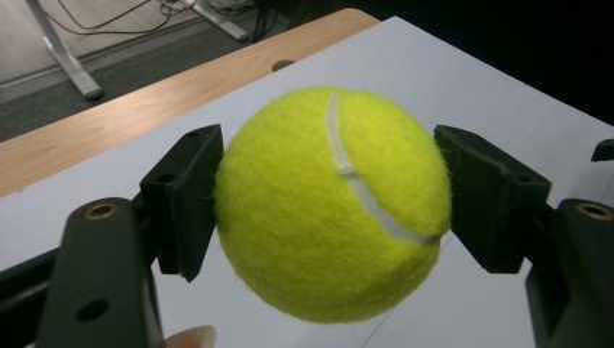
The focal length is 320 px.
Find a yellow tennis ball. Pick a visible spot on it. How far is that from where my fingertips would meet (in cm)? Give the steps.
Where the fingertips would meet: at (320, 160), depth ≈ 10.8 cm
Yellow tennis ball: at (333, 202), depth ≈ 7.2 cm
Ahead = object depth - fingertip depth = 7.2 - 10.8 = -3.6 cm
Right of the fingertips ≈ 0.1 cm
Down from the fingertips ≈ 1.1 cm
Total distance = sqrt(ahead^2 + right^2 + down^2) = sqrt((-3.6)^2 + 0.1^2 + 1.1^2) = 3.8 cm
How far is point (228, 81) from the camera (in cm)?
44.7
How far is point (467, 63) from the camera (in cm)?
50.3
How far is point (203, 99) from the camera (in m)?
0.420
